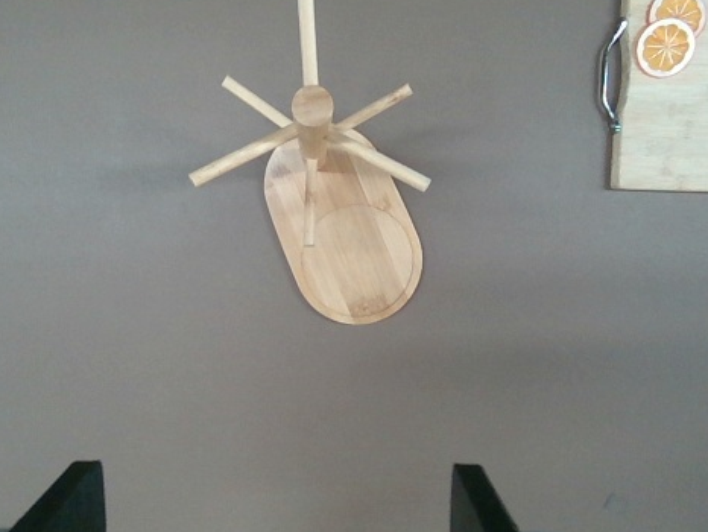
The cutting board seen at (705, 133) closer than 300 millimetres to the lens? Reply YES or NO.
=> NO
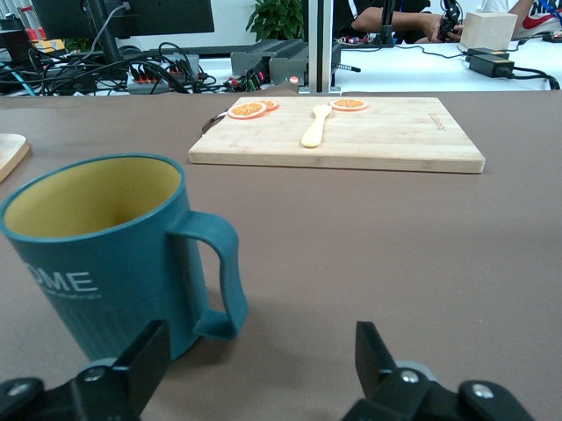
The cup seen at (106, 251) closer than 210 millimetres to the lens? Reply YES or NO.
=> YES
